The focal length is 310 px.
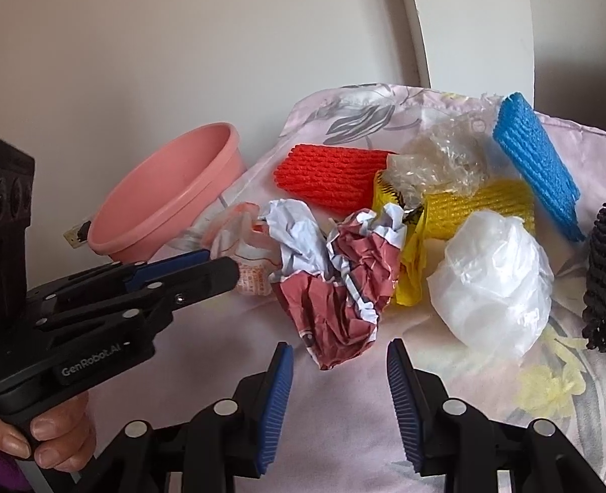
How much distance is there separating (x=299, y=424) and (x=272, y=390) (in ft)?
0.205

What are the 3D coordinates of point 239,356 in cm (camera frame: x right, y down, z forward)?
(-3.9, 6.4, 17.3)

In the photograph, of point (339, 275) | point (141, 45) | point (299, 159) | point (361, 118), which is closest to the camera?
point (339, 275)

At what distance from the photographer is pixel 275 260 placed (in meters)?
0.164

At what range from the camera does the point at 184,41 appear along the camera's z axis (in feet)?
1.986

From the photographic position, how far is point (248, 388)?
0.089m

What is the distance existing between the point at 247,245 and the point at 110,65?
2.770 feet

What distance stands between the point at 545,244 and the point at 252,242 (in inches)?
6.96

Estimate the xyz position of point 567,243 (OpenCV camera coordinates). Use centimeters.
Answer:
(15.9, -0.5, 13.7)

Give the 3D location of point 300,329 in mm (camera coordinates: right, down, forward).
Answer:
(-1, 37, 135)

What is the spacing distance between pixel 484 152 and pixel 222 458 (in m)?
0.191

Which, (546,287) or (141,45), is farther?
(141,45)

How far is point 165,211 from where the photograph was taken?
0.848 ft

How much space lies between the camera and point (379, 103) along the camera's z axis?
0.320 meters

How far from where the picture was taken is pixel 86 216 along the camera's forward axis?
99.8cm

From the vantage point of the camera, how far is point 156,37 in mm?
586

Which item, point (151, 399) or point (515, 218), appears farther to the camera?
point (151, 399)

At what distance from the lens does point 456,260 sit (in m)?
0.104

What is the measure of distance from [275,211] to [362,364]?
0.087 metres

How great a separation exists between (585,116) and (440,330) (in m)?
1.273

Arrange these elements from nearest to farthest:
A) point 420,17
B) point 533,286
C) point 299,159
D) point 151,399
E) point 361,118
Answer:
point 533,286 → point 151,399 → point 299,159 → point 361,118 → point 420,17

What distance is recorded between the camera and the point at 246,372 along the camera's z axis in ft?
0.534

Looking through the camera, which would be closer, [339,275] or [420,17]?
[339,275]
